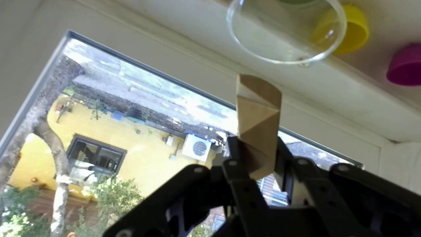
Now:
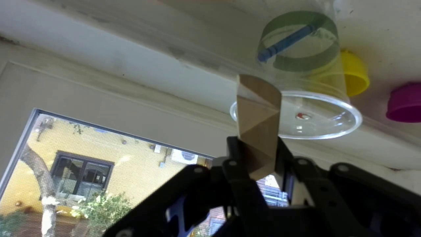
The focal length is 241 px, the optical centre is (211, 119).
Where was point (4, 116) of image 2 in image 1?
[43, 32]
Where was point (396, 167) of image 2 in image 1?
[396, 138]
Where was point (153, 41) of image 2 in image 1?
out of view
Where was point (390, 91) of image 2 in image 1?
[393, 53]
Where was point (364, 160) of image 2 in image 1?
[365, 128]
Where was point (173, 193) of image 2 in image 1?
on the gripper
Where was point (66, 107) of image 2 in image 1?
[94, 33]
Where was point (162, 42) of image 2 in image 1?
out of view
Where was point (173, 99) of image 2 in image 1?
[187, 41]
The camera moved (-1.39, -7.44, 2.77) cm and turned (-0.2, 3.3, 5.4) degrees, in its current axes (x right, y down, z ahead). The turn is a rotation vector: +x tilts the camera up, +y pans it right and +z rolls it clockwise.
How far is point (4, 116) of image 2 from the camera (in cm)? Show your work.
Match in image 1: (43, 32)
Lens distortion: small
Without the rotation = (43, 32) rotated by (0.2, -3.3, -5.4) degrees = (13, 45)
Parallax in y = 45 - 116 = -71 px
Pixels from centre = 45 - 119 = -74 px
Depth = (focal length × move down - pixels from centre × move ahead) / parallax = (241 × (-7.44) - (-74) × 2.77) / (-71) = (-1793.04 - (-204.98)) / (-71) = -1588.06 / (-71) = 22.4 cm
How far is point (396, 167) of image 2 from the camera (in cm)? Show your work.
Match in image 1: (396, 138)
Lens distortion: small
Without the rotation = (396, 138) rotated by (0.2, -3.3, -5.4) degrees = (376, 120)
Parallax in y = 120 - 167 = -47 px
Pixels from centre = 120 - 119 = 1 px
Depth = (focal length × move down - pixels from centre × move ahead) / parallax = (241 × (-7.44) - 1 × 2.77) / (-47) = (-1793.04 - 2.77) / (-47) = -1795.81 / (-47) = 38.2 cm
